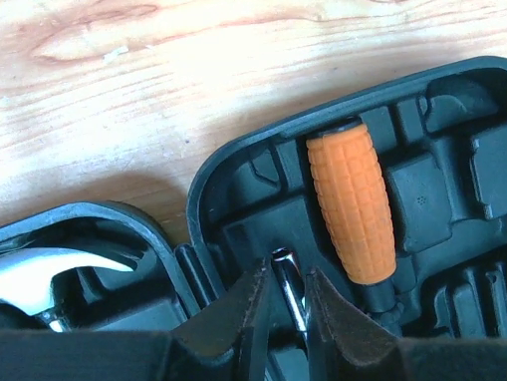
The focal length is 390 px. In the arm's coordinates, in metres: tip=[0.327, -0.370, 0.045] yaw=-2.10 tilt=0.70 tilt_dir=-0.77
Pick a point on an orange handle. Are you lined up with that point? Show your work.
Orange handle: at (344, 160)
Spot straight below the gripper: (285, 268)
Error right in the picture ≈ 0.019 m
Error up in the picture ≈ 0.042 m
Picture right, in the arm's axes = (cos(yaw), sin(yaw)) = (cos(-2.10), sin(-2.10)) = (-0.505, -0.863)
Picture up, in the arm's axes = (-sin(yaw), cos(yaw)) = (0.863, -0.505)
Move = error right * picture right + error up * picture up = 0.019 * (-0.505, -0.863) + 0.042 * (0.863, -0.505) = (0.027, -0.038) m
Target = tip + move = (0.327, -0.370) + (0.027, -0.038) = (0.354, -0.408) m
Length of the move = sqrt(0.027^2 + (-0.038)^2) = 0.047 m
Lined up (within 0.02 m)? 0.047 >= 0.02, so no
